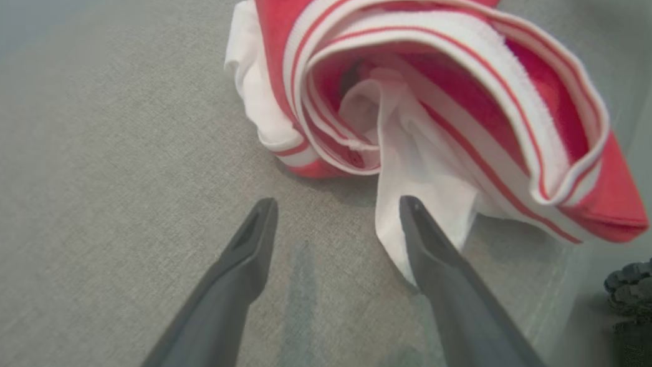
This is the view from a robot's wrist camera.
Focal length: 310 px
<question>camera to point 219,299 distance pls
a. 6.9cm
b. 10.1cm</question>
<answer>a.</answer>
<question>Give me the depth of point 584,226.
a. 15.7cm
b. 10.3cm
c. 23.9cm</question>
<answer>b.</answer>
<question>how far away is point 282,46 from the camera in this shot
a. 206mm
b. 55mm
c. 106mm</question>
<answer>c.</answer>
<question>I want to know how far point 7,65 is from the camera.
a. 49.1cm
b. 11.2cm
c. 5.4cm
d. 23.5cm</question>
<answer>d.</answer>
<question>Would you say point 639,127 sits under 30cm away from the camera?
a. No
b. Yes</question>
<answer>b.</answer>
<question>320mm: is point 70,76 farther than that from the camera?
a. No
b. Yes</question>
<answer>a.</answer>
